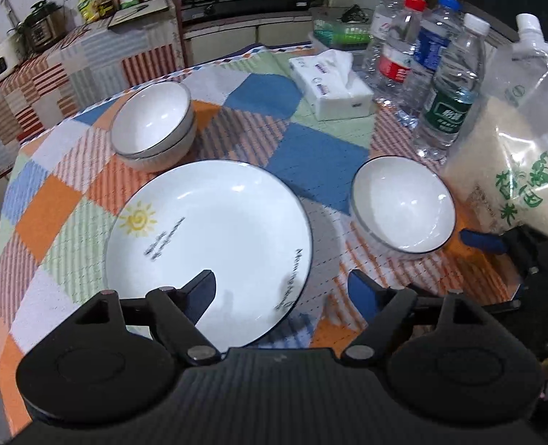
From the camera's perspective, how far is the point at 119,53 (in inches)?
33.85

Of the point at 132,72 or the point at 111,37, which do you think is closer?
the point at 111,37

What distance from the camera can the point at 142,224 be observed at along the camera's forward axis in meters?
0.263

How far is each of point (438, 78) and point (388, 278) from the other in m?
0.251

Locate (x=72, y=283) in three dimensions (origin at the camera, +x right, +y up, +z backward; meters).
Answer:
(-0.249, -0.079, -0.259)

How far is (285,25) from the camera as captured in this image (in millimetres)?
1069

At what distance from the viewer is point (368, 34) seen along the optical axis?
15.36 inches

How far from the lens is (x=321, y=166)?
342mm

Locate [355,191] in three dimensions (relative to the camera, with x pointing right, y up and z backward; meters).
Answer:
(0.079, 0.030, -0.255)

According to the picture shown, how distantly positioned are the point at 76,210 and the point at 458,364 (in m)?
0.424

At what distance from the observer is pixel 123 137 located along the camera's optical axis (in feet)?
0.990

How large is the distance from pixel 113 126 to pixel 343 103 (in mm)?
326

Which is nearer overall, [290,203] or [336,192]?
[290,203]

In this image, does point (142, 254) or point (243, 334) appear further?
point (142, 254)

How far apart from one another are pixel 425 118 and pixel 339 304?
26.7 centimetres

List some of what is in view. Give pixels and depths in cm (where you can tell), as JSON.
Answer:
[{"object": "tissue box", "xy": [330, 86], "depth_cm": 35.4}, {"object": "rice bag", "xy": [514, 162]}]

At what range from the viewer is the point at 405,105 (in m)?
0.358

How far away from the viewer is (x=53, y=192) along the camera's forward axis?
12.90 inches
